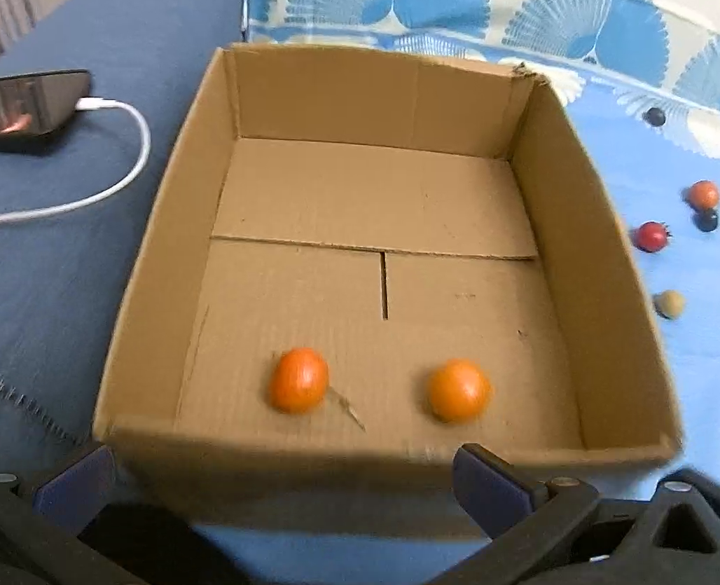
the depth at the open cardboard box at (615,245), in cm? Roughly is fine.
roughly 30 cm

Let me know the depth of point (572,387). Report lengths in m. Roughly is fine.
roughly 0.34 m

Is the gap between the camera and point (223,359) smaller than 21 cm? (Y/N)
N

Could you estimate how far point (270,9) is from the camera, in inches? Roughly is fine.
roughly 24 in

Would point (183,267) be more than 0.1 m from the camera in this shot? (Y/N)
Y

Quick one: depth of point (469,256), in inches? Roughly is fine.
roughly 16 in

